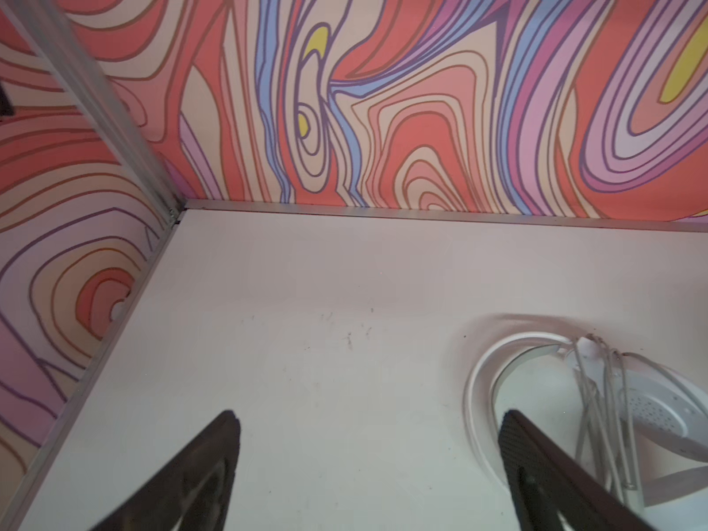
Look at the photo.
### Does the point at [556, 150] fall at a range of less than 40 inches from the camera? Reply YES or NO.
YES

### What's the z-distance of the point at [520, 147] from the camera? Measure in inches. Reply in plain English.
Looks like 17.0 inches.

### What's the distance between the point at [532, 203] and the point at [394, 154]? Measure in inches. Reply in plain English.
roughly 10.2 inches

### Depth of the point at [623, 45] from the viewer? Measure in inches. Reply in plain English.
The depth is 12.8 inches.

### From this vantage point, how far off is the point at [394, 154]? Measure in inches. Reply in plain English.
I'd say 18.2 inches.

### Tell me how far it is between the point at [155, 117] and the point at [520, 147]. Measure in inches. Reply in plain English.
approx 21.6 inches

